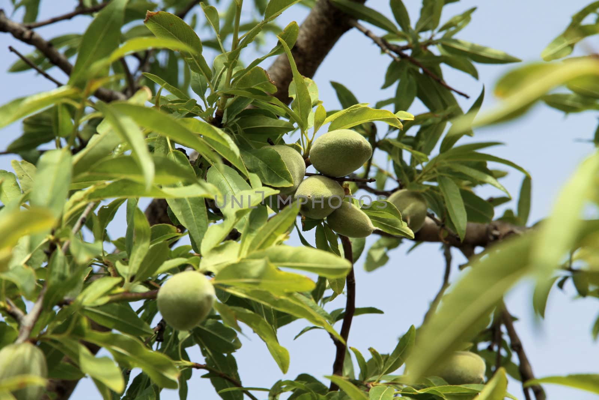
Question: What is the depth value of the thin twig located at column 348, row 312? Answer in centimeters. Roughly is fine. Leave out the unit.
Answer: 56

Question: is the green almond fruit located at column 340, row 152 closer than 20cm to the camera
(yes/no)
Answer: No

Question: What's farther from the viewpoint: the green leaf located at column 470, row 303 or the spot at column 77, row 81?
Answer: spot at column 77, row 81

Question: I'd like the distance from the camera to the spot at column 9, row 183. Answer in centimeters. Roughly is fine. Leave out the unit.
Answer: 43

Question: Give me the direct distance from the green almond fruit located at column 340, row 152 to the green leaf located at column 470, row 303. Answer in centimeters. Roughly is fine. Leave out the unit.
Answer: 18

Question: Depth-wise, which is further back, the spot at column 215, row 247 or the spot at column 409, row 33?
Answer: spot at column 409, row 33

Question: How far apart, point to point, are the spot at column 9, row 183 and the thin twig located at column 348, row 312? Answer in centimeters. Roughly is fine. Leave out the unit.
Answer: 24

